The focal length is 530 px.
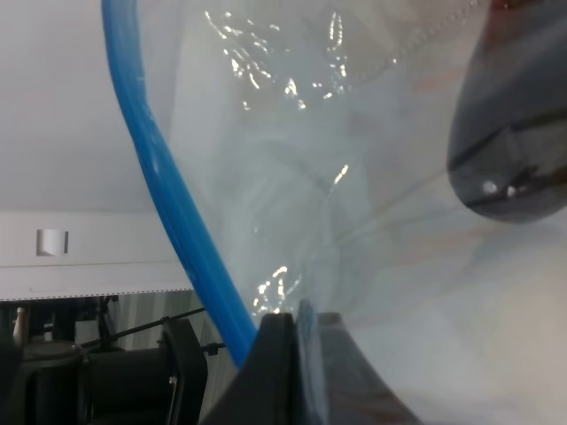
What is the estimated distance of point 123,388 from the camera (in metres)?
0.580

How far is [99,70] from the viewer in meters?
0.827

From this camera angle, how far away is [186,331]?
0.654 meters

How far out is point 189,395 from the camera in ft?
1.988

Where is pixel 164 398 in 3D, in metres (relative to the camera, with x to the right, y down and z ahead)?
(-0.133, 0.207, 0.610)

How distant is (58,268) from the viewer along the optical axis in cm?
151.6

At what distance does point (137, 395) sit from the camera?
1.929ft

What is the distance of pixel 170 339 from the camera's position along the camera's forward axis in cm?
64.3

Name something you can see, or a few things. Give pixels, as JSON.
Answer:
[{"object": "blue strip", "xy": [169, 204]}]

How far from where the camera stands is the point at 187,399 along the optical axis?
60.9cm
